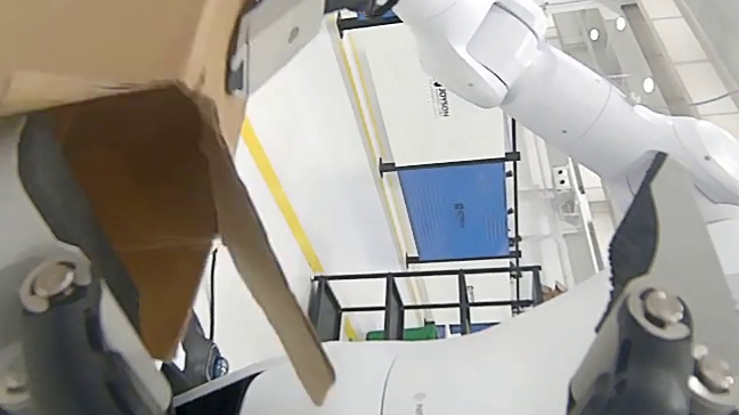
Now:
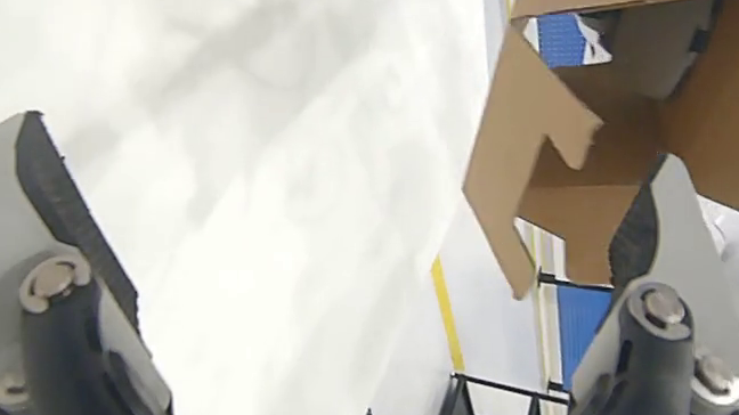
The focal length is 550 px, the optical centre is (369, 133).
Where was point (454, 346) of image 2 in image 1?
[307, 248]
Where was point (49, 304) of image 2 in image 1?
on the gripper
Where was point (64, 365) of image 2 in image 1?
on the gripper
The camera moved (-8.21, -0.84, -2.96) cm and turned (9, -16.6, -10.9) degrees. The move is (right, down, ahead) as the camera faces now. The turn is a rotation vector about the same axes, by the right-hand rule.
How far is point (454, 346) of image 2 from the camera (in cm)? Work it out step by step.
In image 1: (307, 248)
Lens distortion: small
Corrected for the turn = (307, 248) rotated by (-9, 16.6, 10.9) degrees = (437, 344)
Parallax in x = 437 − 454 = -17 px
Pixels from centre = 437 − 369 = 68 px
Depth = (focal length × move right − pixels from centre × move ahead) / parallax = (550 × (-8.21) − 68 × (-2.96)) / (-17) = (-4515.5 − (-201.28)) / (-17) = -4314.22 / (-17) = 253.8 cm
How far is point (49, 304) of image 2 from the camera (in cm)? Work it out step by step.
In image 1: it moves with the camera, so can't triangulate
Depth by eye ≈ 7.3 cm
